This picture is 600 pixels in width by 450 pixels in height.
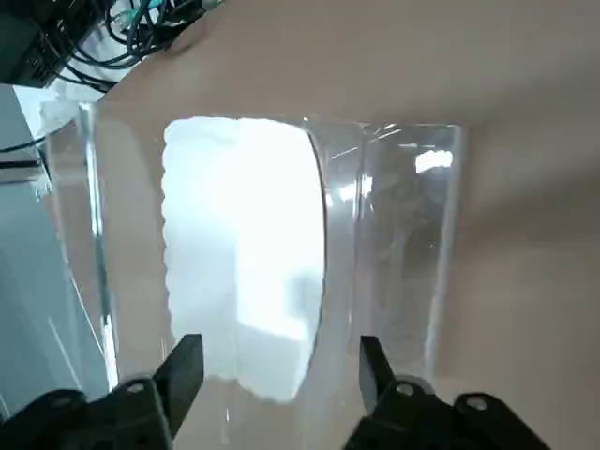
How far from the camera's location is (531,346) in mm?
302

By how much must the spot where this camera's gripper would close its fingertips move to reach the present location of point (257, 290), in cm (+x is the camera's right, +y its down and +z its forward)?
(-1.5, -1.9, 3.5)

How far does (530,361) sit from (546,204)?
0.438ft

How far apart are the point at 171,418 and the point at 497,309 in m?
0.285

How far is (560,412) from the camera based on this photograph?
30.2cm

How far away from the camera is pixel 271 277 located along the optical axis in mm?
185

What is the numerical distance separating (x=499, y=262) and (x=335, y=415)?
0.806 feet

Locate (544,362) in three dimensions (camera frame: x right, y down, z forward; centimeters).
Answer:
(20.2, 11.0, 30.0)

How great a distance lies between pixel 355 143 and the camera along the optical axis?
33.1 centimetres

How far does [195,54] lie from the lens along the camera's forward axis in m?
0.391

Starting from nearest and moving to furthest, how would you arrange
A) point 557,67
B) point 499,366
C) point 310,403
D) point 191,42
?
point 557,67
point 499,366
point 191,42
point 310,403

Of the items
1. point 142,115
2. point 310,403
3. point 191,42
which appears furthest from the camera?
point 142,115

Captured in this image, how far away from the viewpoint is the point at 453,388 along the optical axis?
33.9cm

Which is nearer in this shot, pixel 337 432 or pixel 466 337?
pixel 466 337

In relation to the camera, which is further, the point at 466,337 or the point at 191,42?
the point at 191,42

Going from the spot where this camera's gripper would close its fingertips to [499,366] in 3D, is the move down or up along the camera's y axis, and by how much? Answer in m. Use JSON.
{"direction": "down", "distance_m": 0.069}

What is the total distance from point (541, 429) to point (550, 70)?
294mm

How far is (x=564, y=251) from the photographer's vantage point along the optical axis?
278 millimetres

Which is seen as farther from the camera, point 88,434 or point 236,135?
point 236,135

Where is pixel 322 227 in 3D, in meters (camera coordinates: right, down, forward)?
(0.009, -0.001, 0.167)

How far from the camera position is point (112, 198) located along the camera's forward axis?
52.0 cm

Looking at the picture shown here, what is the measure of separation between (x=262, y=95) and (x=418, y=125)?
0.158 metres

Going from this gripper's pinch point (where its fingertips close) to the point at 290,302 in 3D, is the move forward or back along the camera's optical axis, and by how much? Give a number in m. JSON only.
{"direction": "forward", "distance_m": 0.027}

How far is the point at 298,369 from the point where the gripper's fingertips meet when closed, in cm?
4.0

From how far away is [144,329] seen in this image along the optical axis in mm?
540

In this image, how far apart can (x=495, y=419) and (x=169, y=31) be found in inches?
17.19

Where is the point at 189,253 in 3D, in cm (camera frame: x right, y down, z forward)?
(-6.3, 1.3, 20.5)
